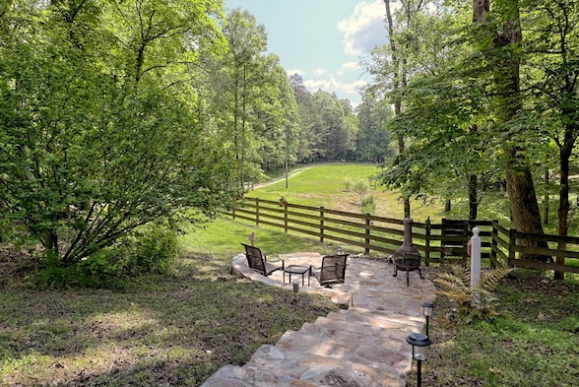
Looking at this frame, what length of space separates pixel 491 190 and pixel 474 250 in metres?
10.6

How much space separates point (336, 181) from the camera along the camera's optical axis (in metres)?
37.4

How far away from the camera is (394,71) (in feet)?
40.0

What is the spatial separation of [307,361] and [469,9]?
9769 millimetres

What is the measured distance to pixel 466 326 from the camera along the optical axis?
173 inches

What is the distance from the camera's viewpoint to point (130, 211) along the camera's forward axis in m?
5.36

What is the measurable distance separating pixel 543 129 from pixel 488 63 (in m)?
2.07

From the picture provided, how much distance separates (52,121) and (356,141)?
204 ft

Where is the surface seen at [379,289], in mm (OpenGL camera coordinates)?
(1708, -1811, -6499)

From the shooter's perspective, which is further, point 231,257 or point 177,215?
point 231,257

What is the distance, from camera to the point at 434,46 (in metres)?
10.8

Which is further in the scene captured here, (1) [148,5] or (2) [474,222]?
(1) [148,5]

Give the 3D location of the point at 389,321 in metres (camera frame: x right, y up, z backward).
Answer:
(1.34, -1.71, -4.59)

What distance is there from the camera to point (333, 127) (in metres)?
60.2

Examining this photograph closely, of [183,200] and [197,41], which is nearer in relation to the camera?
[183,200]

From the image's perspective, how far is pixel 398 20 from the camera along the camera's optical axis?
41.5ft

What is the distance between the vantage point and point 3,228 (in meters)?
4.59

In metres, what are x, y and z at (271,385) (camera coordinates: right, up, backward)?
(-0.14, -1.49, -2.66)

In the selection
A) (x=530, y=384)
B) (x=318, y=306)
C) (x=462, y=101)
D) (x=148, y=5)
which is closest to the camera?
(x=530, y=384)

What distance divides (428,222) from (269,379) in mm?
6477

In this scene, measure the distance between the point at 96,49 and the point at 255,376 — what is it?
8.48 m

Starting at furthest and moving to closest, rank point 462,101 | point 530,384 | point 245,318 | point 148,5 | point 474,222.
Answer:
1. point 148,5
2. point 474,222
3. point 462,101
4. point 245,318
5. point 530,384

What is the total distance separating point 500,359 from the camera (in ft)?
11.1
